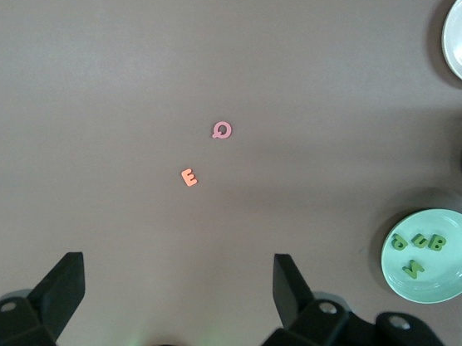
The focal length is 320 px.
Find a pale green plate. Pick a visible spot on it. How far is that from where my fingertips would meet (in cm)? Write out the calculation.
Where the fingertips would meet: pixel (178, 271), depth ~ 16.4 cm
Pale green plate: pixel (437, 284), depth ~ 64.8 cm
Ahead = object depth - fingertip depth = 64.8 - 16.4 = 48.4 cm
Right of the fingertips ~ 49.4 cm
Down from the fingertips ~ 20.9 cm
Distance = sqrt(ahead**2 + right**2 + down**2) = sqrt(48.4**2 + 49.4**2 + 20.9**2) = 72.2 cm
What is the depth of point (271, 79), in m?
0.60
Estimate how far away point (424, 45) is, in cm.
58.9
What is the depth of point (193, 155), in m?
0.63
